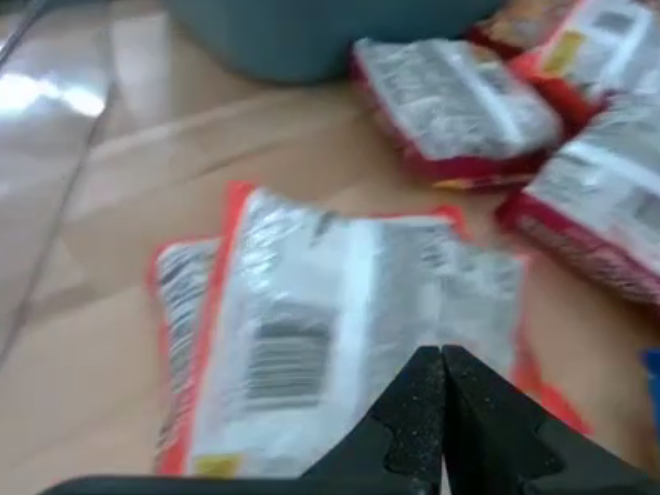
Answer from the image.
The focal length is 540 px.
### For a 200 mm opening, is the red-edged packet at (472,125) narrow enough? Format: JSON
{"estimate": true}

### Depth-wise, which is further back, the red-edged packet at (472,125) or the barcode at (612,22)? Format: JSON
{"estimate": "barcode"}

